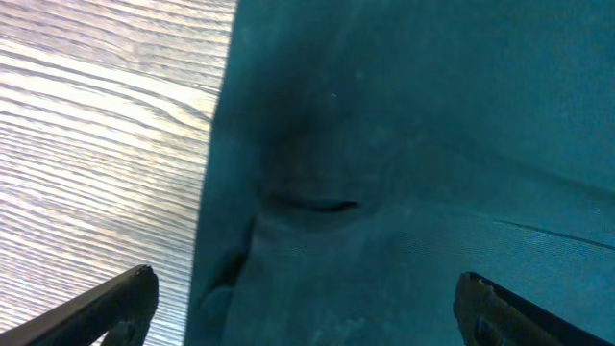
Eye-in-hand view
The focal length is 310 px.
planar end effector move to the garment located at column 410, row 167: right 47 mm, up 12 mm
the garment located at column 410, row 167 z distance from camera: 142 mm
